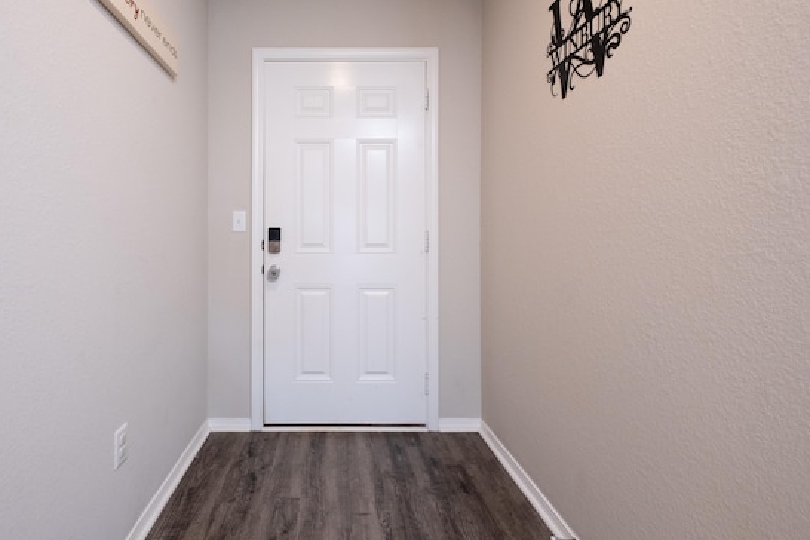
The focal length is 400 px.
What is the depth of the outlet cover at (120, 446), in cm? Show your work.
Endpoints: (120, 425), (120, 467)
True size ≈ 13.5 cm
Size in the image = 467 − 425 = 42 px
Distance = focal length × true size ÷ size in the image = 400 × 13.5 ÷ 42 = 128.6 cm
